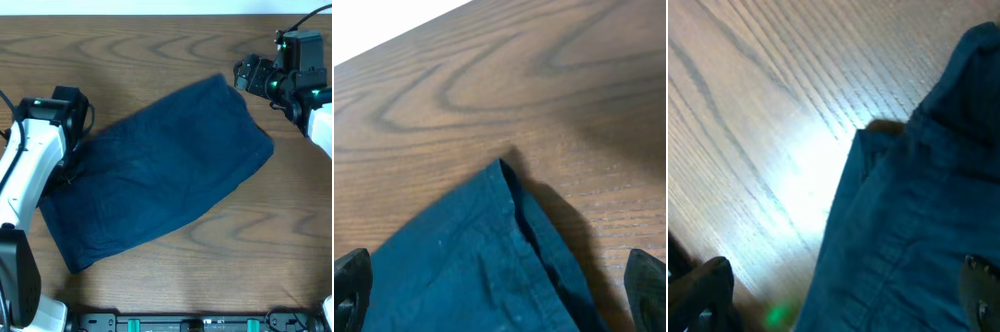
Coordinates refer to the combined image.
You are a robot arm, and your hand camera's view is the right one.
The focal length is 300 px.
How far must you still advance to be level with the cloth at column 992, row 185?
64 millimetres from the fingertips.
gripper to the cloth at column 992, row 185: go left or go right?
Right, that's it.
